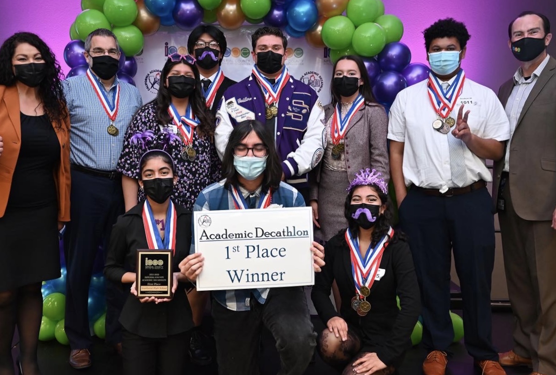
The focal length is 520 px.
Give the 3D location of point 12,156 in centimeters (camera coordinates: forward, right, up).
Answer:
(277, -143, 17)

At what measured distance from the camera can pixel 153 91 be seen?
4361 mm

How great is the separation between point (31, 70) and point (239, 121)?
121cm

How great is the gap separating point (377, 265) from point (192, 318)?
1.04m

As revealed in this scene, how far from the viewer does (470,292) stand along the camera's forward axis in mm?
3209

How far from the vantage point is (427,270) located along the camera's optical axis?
129 inches

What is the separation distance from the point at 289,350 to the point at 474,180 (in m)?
1.54

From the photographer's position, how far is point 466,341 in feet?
10.8

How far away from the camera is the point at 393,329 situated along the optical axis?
106 inches

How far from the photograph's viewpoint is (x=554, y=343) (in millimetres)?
3075

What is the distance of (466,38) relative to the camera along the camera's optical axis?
3235 millimetres

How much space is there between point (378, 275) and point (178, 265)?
1.08 m

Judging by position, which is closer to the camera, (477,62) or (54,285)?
(54,285)

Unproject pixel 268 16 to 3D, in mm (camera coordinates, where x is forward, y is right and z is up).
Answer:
(4050, -74, 1338)

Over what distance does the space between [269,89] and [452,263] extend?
10.5 feet

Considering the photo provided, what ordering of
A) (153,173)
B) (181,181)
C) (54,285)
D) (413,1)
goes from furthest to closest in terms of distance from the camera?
(413,1)
(54,285)
(181,181)
(153,173)

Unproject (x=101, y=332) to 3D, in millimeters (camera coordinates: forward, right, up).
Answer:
(3766, -1294, -1065)

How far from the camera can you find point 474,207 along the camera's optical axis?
3164 millimetres

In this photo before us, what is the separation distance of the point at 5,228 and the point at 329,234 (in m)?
1.96

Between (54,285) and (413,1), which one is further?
(413,1)

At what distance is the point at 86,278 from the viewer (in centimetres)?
340

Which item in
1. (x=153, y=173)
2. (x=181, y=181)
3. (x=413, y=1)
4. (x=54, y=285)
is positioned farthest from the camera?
(x=413, y=1)

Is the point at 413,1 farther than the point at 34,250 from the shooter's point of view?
Yes
